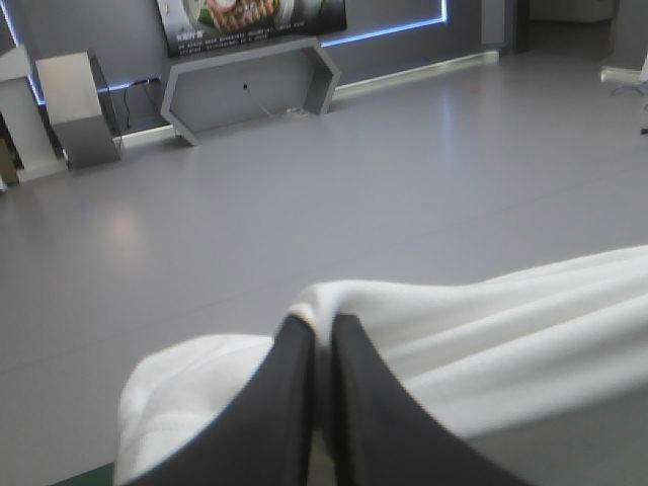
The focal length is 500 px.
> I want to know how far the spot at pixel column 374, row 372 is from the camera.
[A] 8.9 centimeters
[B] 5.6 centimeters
[A] 8.9 centimeters
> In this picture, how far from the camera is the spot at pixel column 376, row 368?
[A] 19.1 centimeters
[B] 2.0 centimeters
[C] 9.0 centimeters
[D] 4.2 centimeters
[C] 9.0 centimeters
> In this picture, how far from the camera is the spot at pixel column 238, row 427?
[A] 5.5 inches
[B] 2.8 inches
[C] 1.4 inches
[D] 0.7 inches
[B] 2.8 inches
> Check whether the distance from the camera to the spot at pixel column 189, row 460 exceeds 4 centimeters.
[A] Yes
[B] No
[A] Yes
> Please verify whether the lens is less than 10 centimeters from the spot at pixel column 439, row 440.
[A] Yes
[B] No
[A] Yes
